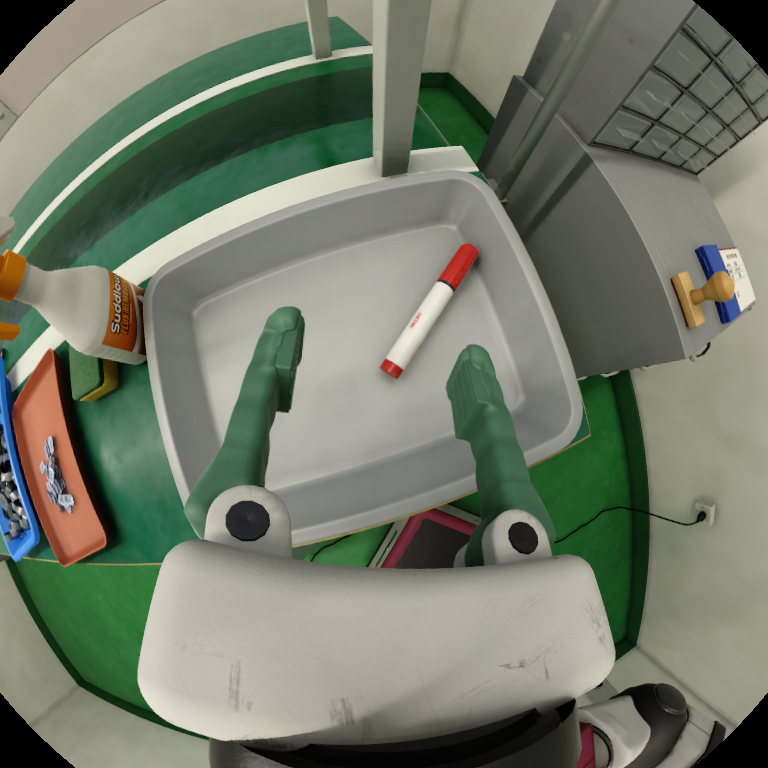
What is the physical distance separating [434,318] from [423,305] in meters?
0.014

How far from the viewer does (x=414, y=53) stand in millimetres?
113

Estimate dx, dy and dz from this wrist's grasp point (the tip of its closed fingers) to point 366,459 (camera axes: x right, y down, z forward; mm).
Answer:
(-12, 74, 98)

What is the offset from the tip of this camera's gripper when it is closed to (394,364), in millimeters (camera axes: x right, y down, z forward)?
(9, -1, 87)

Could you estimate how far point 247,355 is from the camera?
23.7 cm

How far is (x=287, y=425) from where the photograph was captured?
233mm

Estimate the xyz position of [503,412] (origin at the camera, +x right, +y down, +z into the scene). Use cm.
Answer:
(4.5, 1.1, 10.6)

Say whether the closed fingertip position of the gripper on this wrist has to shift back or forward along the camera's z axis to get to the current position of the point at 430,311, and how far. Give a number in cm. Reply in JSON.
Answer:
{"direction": "forward", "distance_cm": 9.1}

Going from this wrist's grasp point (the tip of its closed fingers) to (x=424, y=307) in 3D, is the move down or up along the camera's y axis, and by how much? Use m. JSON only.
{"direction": "up", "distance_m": 0.046}

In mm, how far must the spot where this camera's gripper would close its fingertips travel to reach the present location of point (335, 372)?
109

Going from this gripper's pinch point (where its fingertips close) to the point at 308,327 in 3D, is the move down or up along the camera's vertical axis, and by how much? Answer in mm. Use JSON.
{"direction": "up", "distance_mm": 33}

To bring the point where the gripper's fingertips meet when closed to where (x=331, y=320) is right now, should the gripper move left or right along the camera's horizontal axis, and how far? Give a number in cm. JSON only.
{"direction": "left", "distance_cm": 4.2}

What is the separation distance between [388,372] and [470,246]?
0.131m

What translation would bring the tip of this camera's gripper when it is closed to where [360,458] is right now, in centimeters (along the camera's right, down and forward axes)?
(-1.7, 7.4, 9.7)

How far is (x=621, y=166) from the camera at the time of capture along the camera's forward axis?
0.221m

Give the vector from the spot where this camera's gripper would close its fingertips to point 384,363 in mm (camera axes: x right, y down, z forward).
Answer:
(2, -2, 90)

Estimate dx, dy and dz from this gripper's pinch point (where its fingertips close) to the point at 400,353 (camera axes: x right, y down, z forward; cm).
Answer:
(1.4, -0.9, 8.8)

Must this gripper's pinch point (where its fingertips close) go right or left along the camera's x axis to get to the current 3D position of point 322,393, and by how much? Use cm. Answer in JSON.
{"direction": "left", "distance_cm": 4.8}

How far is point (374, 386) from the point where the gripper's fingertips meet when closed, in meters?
0.104
